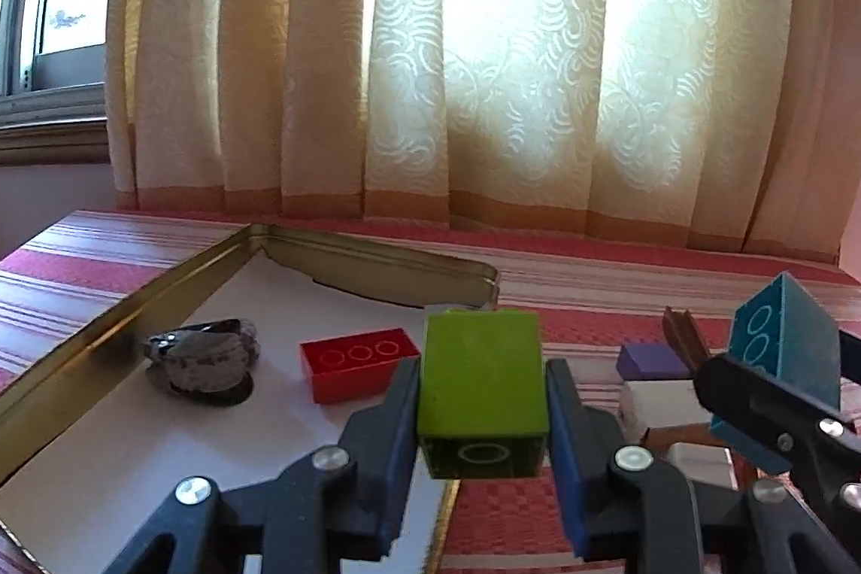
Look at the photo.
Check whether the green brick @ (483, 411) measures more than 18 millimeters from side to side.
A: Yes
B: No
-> A
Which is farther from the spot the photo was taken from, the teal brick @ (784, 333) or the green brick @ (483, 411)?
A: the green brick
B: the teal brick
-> B
